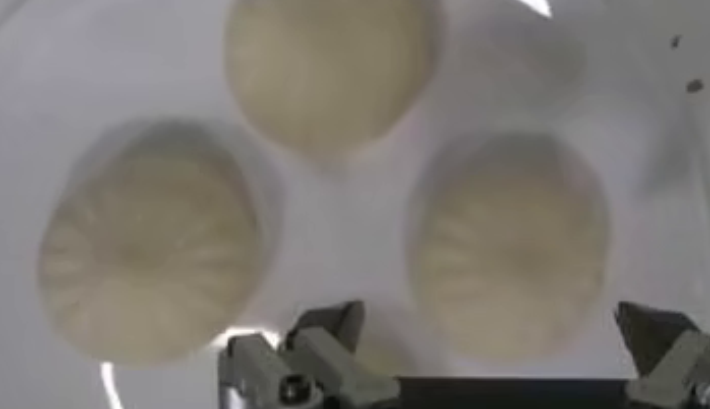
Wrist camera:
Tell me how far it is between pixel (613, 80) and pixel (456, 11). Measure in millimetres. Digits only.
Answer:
73
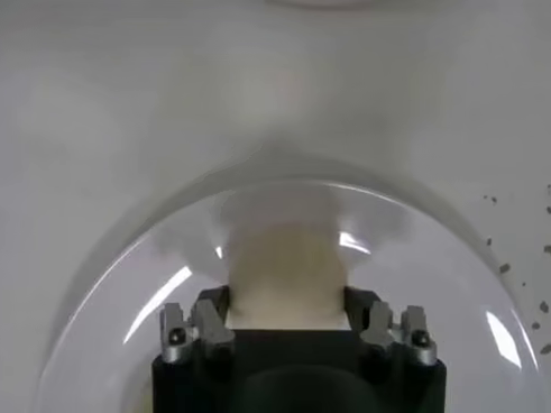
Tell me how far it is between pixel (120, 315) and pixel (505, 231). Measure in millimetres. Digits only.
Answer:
271
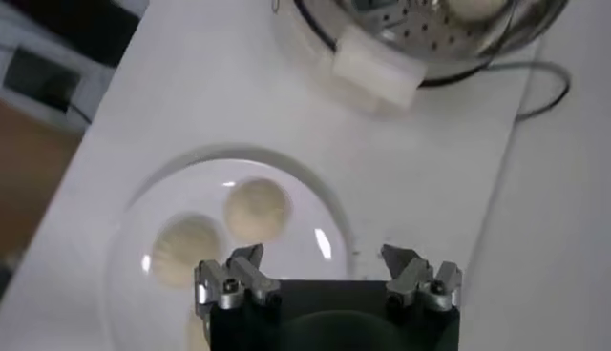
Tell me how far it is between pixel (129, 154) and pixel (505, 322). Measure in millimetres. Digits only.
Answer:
578
